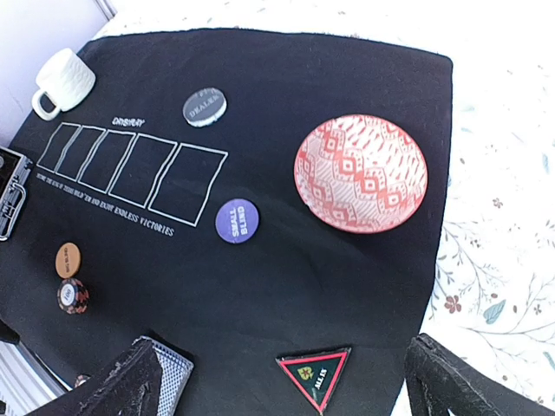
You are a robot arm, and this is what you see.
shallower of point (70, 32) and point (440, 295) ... point (440, 295)
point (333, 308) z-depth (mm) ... 257
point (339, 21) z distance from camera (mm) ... 419
